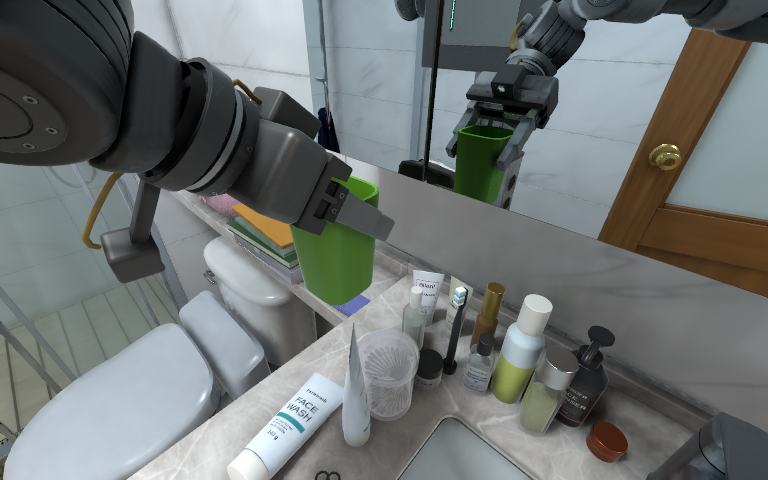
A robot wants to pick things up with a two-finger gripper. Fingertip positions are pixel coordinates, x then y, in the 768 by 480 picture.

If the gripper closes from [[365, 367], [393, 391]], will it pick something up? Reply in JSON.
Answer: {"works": false, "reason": "finger_hits_object"}

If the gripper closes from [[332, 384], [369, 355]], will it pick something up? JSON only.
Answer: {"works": true}

